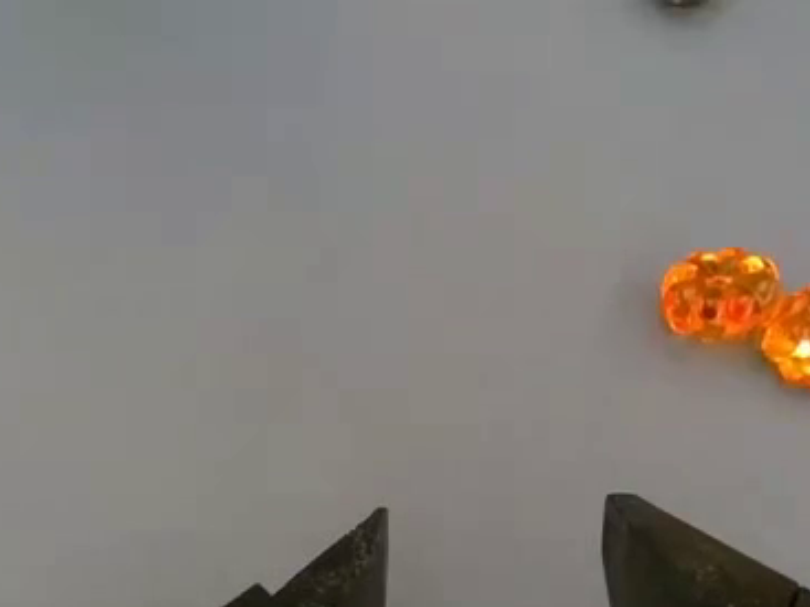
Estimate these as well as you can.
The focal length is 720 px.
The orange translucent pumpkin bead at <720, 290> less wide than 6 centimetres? yes
